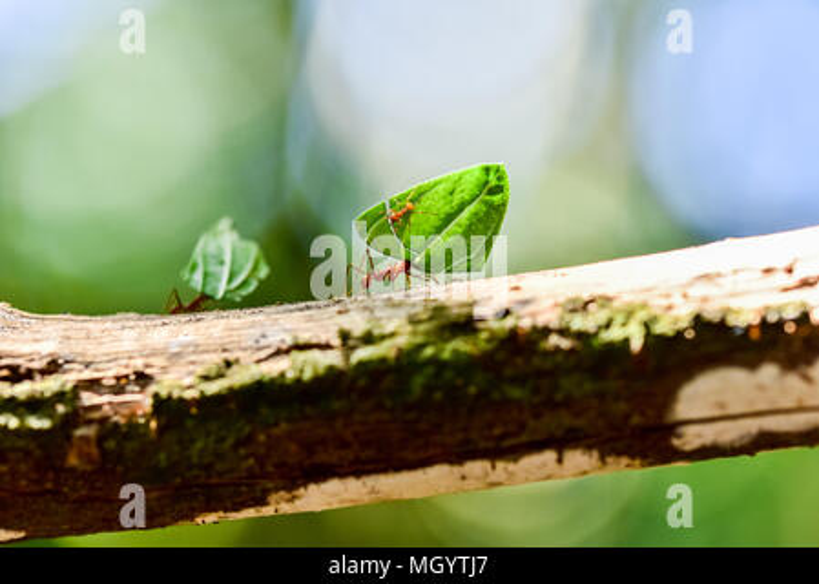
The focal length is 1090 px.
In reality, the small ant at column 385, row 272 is 0.5 cm wide.
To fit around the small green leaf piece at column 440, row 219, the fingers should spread 1.1 cm.
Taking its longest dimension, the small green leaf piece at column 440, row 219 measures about 1.7 cm.
